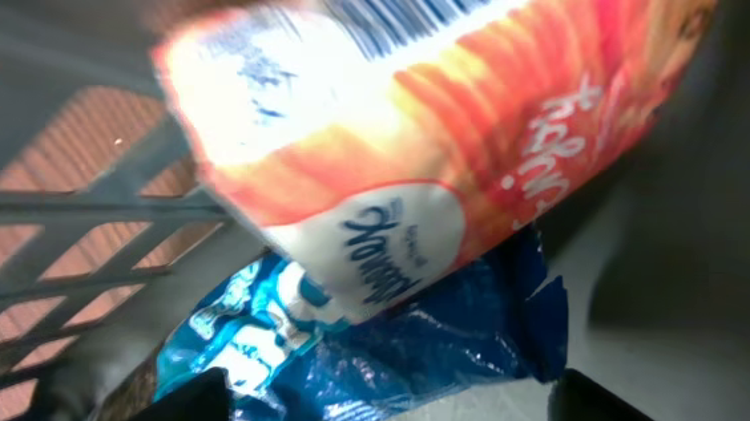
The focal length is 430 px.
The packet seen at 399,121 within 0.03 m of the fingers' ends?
No.
